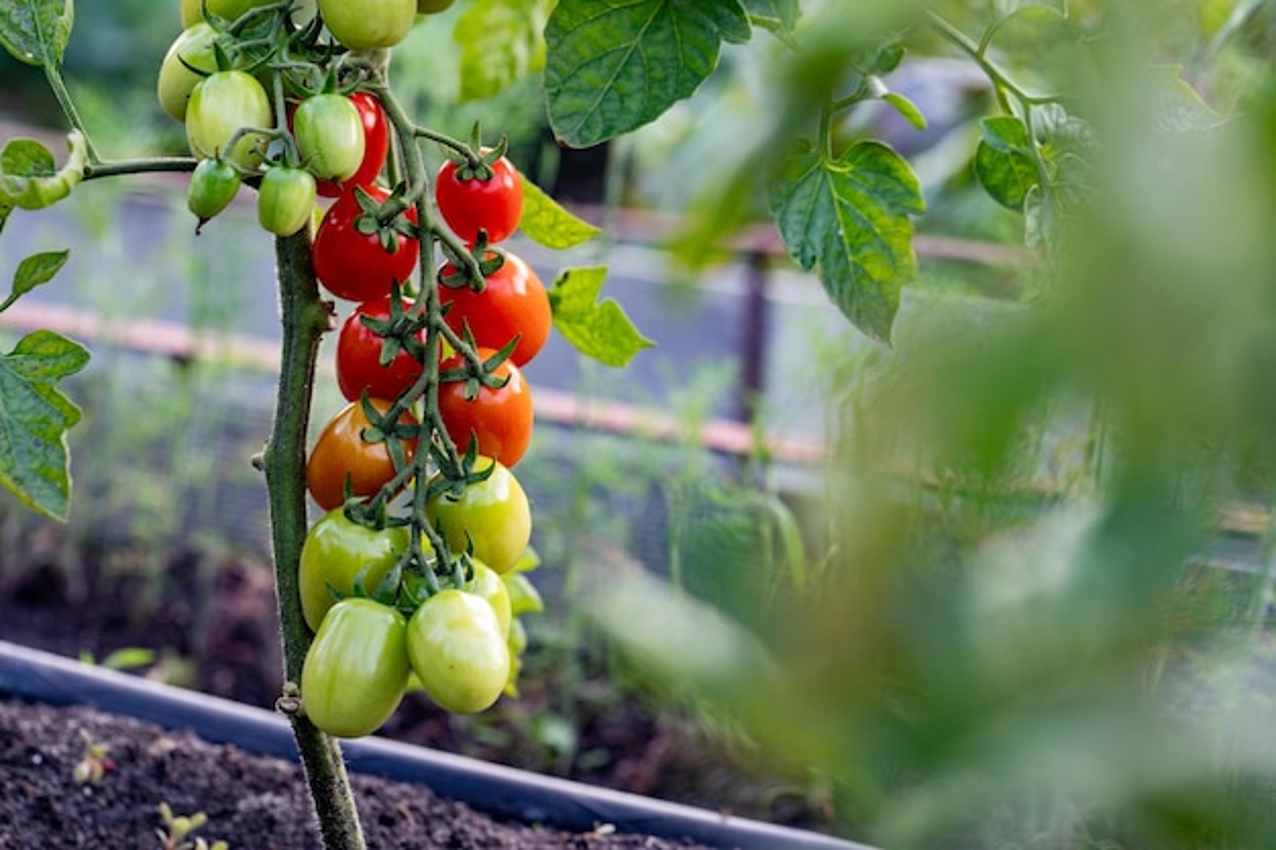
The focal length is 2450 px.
The image puts the orange ripening tomato near <353, 457> at a depth of 85 cm.
The vector from the tomato calyx near <398, 329> to the green unripe tomato near <355, 669> has a length of 12 cm.
The distance of the green leaf near <853, 227> from the spot at pixel <1014, 667> is about 46 cm.
The real-world distance between the red ripe tomato near <359, 251> and the orange ripening tomato near <353, 457> is approximately 7 cm.
The distance from the camera to the green leaf near <853, 227> comes out to 88 cm.
Measured from the camera, the tomato calyx near <398, 329> is 83 cm away.
